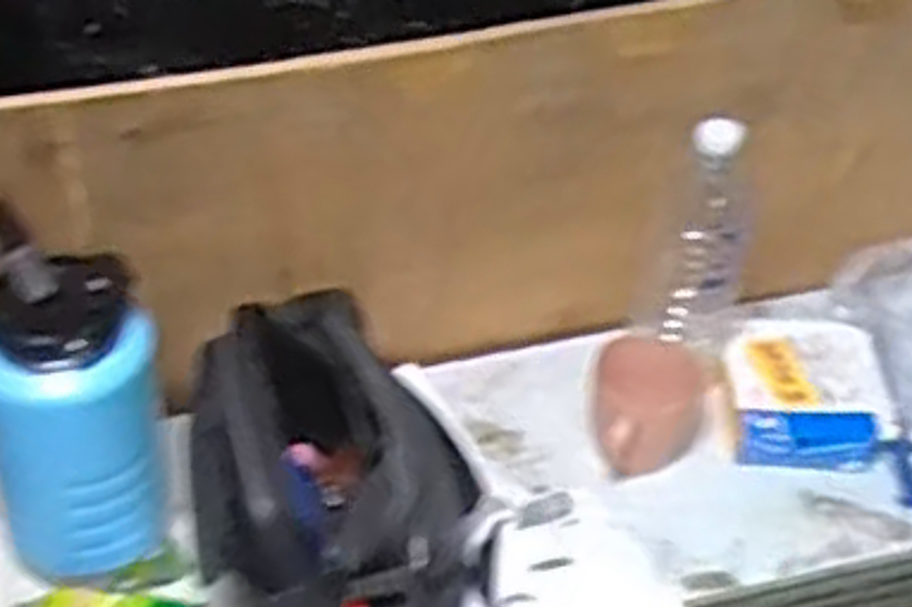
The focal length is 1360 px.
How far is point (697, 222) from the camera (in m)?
1.053
